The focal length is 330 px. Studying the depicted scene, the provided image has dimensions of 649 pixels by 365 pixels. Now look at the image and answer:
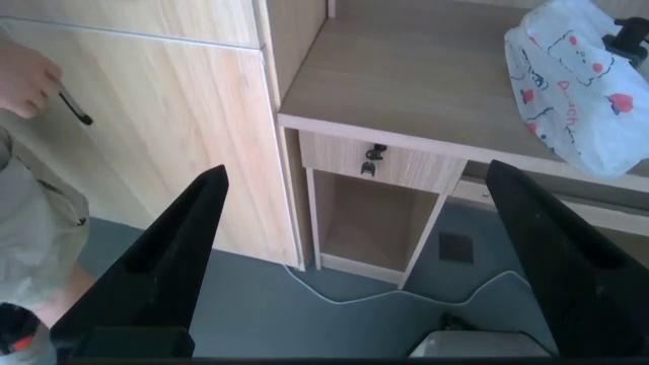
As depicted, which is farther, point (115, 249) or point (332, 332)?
point (115, 249)

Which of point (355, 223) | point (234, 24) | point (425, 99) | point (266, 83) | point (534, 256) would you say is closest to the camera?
point (534, 256)

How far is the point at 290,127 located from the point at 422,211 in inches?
15.58

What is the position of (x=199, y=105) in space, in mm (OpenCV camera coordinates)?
(-185, -126, 498)

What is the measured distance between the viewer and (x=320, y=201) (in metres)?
0.73

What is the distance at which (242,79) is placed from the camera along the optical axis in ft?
1.45

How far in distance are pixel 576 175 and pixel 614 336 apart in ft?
1.50

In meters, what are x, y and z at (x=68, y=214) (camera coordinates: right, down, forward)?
(-0.434, 0.043, 0.566)

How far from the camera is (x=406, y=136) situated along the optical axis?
0.46 m

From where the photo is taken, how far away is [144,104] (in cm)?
52.4

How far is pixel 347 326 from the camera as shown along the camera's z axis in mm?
903

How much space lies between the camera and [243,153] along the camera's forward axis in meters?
0.56

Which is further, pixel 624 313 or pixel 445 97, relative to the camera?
pixel 445 97

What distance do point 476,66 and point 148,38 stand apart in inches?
19.69

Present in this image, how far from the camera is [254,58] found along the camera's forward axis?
41.0 cm

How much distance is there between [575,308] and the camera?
0.08 metres

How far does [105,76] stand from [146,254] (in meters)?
0.53

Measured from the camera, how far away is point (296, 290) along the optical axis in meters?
0.96

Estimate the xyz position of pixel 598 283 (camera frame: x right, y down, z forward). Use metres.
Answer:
(0.065, 0.022, 0.077)

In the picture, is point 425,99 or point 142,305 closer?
point 142,305

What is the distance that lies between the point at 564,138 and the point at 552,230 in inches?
16.25

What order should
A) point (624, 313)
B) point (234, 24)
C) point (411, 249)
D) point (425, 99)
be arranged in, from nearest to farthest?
point (624, 313) → point (234, 24) → point (425, 99) → point (411, 249)

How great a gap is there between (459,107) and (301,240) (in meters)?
0.47
